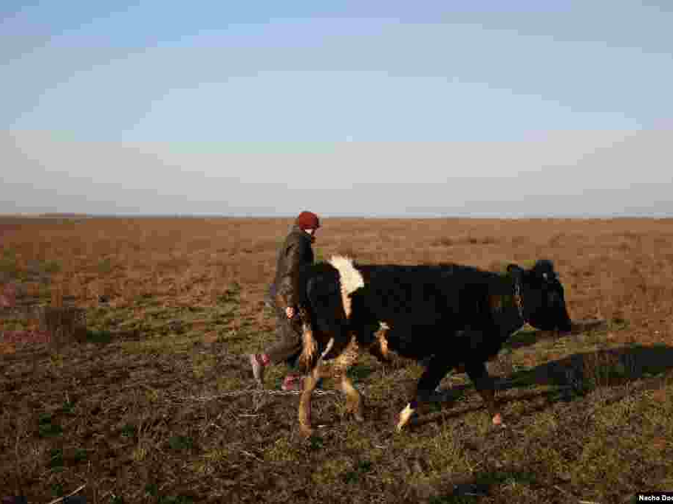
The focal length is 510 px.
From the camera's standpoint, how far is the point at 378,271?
513 centimetres

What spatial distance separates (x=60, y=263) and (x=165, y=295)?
1162 cm

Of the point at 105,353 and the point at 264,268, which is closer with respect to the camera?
the point at 105,353

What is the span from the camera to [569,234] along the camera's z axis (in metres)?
38.2

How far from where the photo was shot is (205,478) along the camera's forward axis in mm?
4375

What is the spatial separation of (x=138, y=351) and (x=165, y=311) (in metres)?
3.80

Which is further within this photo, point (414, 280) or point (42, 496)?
point (414, 280)

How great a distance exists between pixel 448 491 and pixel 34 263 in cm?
2432

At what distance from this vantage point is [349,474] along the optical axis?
4367 mm

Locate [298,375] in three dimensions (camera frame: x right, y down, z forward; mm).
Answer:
(-505, 1652, 6810)

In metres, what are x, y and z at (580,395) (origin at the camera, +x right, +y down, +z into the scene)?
(2.94, 1.74, 6.14)

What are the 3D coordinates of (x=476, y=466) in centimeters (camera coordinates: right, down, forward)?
(122, 187, 444)

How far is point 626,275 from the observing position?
53.9 ft

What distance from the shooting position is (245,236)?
45096 millimetres

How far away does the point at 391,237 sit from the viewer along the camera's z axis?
39.0m

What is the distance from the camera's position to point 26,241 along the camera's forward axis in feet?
125

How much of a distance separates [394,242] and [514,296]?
93.9 ft

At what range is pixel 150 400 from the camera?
6230mm

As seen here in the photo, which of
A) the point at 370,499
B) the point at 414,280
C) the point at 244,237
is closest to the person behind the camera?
the point at 370,499

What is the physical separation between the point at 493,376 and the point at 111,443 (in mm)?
4829

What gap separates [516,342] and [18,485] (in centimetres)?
745

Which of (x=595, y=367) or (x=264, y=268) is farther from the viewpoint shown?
(x=264, y=268)

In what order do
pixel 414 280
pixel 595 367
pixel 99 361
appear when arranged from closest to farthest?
pixel 414 280 → pixel 595 367 → pixel 99 361
